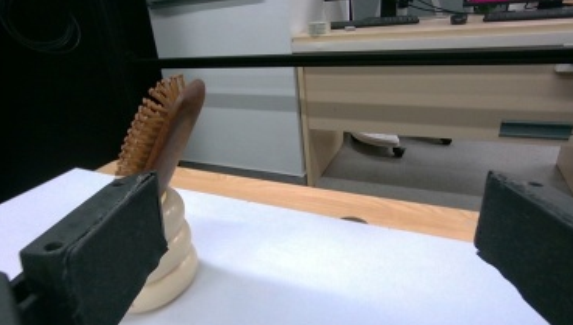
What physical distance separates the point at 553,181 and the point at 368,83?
3.355ft

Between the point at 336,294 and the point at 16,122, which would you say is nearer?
the point at 336,294

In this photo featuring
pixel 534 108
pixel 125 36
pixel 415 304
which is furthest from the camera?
pixel 125 36

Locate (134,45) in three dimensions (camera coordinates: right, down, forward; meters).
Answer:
(-0.664, -0.509, 1.469)

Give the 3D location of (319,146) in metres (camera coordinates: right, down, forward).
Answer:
(0.170, -0.081, 1.756)

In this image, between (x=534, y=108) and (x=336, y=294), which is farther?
(x=534, y=108)

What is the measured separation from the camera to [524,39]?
105.2 centimetres

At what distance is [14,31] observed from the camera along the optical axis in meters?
1.222

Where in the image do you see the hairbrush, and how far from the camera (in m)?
(165, 128), 0.248 m

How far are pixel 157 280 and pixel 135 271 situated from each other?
0.267 m

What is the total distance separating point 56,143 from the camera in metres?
1.422

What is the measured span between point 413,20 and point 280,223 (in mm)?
1281

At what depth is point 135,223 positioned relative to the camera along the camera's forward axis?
81mm

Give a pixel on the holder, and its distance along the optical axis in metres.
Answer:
[168, 268], 0.319 metres

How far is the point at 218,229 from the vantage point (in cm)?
44.0

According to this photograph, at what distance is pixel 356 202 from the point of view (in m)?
0.499

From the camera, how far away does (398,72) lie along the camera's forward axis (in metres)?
1.302

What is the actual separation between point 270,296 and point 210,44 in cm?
143.3

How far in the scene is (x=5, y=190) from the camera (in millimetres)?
1287
